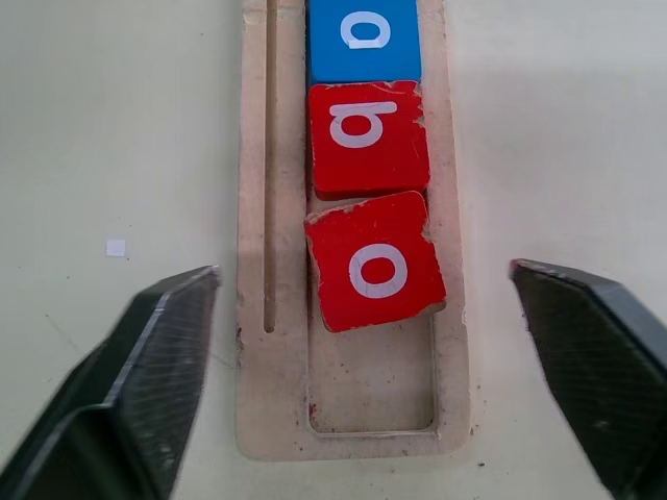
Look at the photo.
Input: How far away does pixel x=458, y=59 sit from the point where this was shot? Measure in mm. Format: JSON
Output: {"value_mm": 124}
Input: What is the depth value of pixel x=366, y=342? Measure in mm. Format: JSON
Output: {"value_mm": 108}
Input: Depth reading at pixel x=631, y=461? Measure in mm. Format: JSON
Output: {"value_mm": 62}
